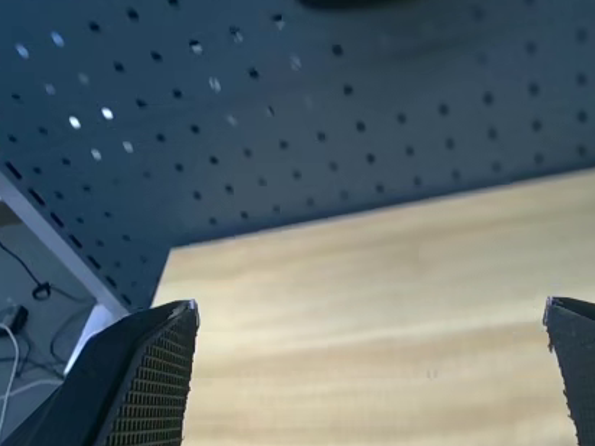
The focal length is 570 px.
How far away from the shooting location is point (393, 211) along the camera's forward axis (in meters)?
0.364

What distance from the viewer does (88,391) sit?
2.75 inches

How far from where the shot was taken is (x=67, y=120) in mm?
356

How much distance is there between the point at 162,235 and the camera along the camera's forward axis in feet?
1.363

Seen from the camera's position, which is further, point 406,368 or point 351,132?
point 351,132

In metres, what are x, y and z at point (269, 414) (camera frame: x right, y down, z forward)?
(-0.014, 0.099, 0.288)

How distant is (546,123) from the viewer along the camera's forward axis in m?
0.314

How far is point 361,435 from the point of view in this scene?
261mm

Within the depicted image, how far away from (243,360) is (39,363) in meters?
1.242

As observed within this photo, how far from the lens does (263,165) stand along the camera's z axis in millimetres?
360

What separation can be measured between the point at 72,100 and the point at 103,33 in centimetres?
5.2

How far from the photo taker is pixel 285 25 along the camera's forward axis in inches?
11.57

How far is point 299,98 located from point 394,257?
106mm

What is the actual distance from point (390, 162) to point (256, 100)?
87 mm

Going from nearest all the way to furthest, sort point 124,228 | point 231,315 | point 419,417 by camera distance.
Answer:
point 419,417 < point 231,315 < point 124,228

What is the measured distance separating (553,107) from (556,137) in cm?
2.1

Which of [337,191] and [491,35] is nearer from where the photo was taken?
[491,35]

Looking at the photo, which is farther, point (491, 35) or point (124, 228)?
point (124, 228)

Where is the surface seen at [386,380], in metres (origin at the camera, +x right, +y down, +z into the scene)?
(0.044, 0.079, 0.278)

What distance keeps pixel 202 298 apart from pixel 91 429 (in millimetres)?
308

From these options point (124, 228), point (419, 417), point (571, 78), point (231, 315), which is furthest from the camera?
point (124, 228)

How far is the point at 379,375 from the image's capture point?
28.1cm

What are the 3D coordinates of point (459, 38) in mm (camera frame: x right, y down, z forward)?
(81, -92, 287)
